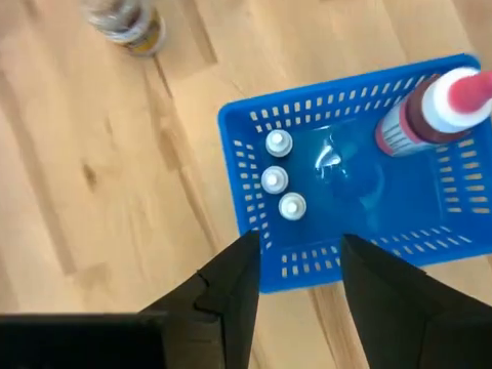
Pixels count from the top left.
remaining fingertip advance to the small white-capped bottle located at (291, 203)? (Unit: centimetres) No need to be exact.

9 centimetres.

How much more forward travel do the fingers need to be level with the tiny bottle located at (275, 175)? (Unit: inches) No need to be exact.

4 inches.

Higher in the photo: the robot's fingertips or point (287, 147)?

Point (287, 147).

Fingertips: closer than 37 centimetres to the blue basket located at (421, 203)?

Yes.

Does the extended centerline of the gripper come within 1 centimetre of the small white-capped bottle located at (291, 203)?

No.

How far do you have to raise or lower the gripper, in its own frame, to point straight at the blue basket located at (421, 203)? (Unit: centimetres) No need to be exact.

Down by 4 centimetres.

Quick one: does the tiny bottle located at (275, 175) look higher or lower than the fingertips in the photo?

Higher.

